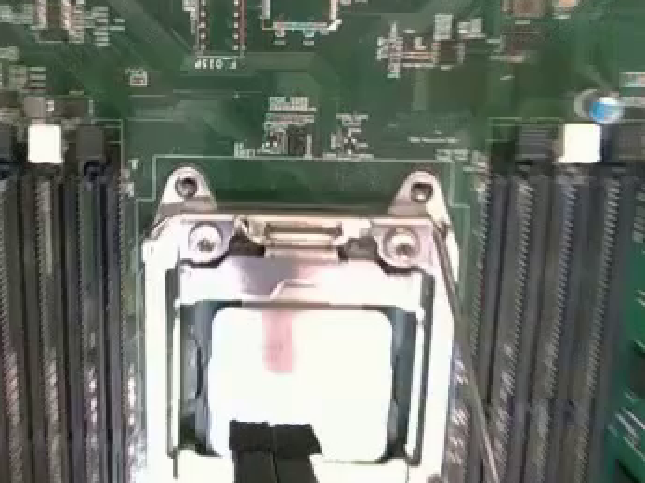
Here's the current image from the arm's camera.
Along the camera's viewing axis, the spot at pixel (62, 285) is 17.9 cm out.
The real-world distance between the cpu seen at (307, 359) and the spot at pixel (341, 221) is approximately 3.5 cm.
In camera coordinates, the cpu seen at (307, 359) has a depth of 18.4 cm.
The picture puts the spot at pixel (341, 221) at a depth of 17.7 cm.
The z-distance from the camera to the spot at pixel (253, 392) is 18.5 cm.
Measured from the camera, the spot at pixel (266, 370) is 18.4 cm away.
Measured point to point, the spot at pixel (62, 285) and the spot at pixel (21, 288) are 1.1 cm apart.
In this image, the depth of the spot at pixel (434, 214) is roughly 18.3 cm.
